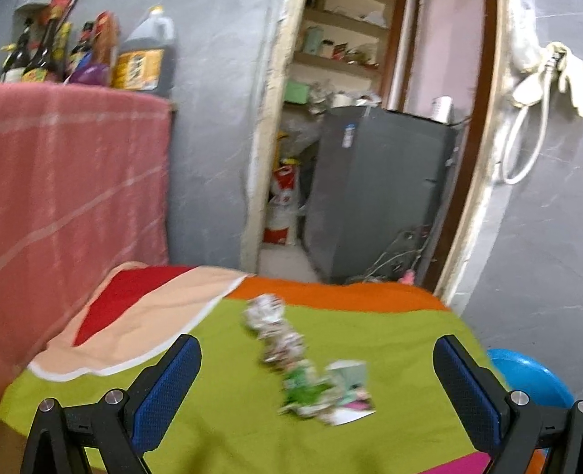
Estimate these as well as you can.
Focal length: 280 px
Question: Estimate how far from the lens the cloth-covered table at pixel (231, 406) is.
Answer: The camera is 18.7 centimeters from the cloth-covered table at pixel (231, 406).

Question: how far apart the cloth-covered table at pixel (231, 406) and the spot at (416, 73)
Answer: 194.5 centimeters

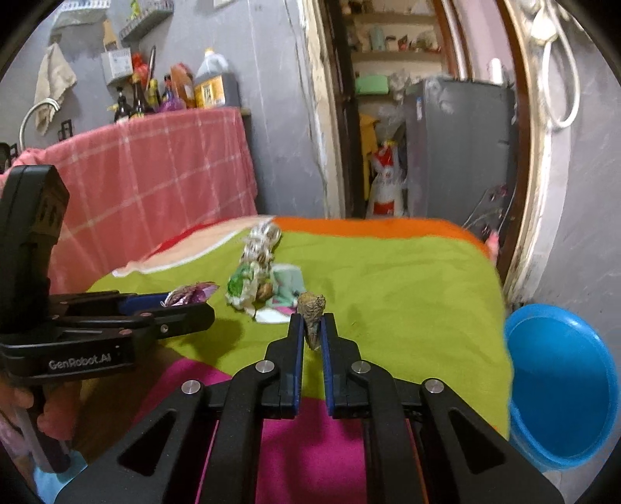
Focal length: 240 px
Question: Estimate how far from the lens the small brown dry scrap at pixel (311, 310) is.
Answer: The camera is 11.7 centimeters from the small brown dry scrap at pixel (311, 310).

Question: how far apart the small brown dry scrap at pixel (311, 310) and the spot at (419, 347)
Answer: 7.7 centimeters

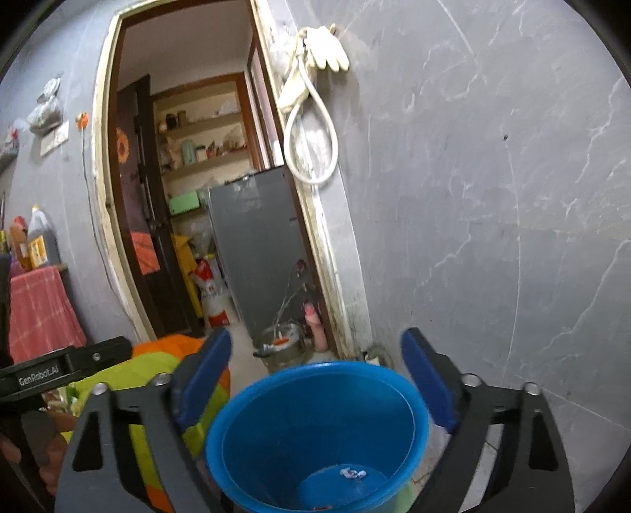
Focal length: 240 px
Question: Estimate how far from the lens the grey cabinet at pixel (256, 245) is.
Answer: The camera is 113.8 centimeters from the grey cabinet at pixel (256, 245).

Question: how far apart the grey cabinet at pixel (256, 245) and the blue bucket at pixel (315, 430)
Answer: 90.6 centimeters

